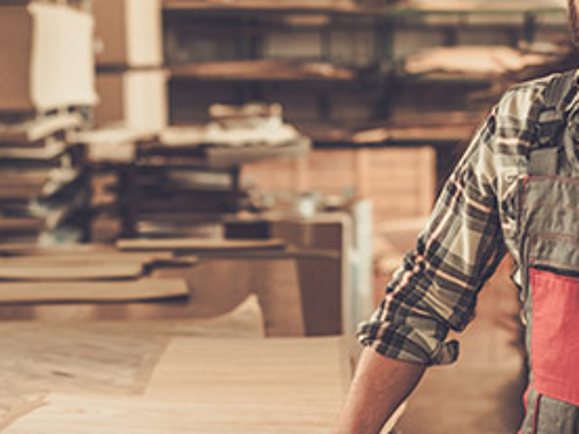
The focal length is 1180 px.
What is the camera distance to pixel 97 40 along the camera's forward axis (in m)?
6.51

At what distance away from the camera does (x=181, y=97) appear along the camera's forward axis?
976 centimetres

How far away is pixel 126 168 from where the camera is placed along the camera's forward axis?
202 inches

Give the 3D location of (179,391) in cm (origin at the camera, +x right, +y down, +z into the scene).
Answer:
(-16, 26, 180)

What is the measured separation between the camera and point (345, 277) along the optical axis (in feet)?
13.0

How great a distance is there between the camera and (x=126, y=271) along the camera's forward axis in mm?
2656

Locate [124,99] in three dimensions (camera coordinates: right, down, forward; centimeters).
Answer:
(-91, -66, 668)

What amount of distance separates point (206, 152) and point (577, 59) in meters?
1.81

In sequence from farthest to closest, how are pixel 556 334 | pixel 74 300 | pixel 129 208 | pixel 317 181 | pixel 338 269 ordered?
pixel 317 181 → pixel 129 208 → pixel 338 269 → pixel 74 300 → pixel 556 334

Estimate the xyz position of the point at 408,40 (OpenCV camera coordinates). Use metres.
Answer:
(0.99, -1.47, 9.77)

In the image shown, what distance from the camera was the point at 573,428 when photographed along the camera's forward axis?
1302 millimetres

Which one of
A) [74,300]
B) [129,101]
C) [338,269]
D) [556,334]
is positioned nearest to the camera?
[556,334]

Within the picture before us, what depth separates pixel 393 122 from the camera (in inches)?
346

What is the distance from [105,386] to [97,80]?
16.1 ft

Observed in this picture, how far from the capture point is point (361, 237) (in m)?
5.03

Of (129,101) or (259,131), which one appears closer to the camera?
(259,131)

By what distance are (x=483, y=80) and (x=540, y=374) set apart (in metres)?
7.70

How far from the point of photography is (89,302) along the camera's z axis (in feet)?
8.12

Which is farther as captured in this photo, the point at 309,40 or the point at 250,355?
the point at 309,40

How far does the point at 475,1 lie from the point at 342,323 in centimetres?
633

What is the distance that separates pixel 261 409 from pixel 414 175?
22.6ft

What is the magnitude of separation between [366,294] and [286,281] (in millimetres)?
2346

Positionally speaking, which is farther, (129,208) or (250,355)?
(129,208)
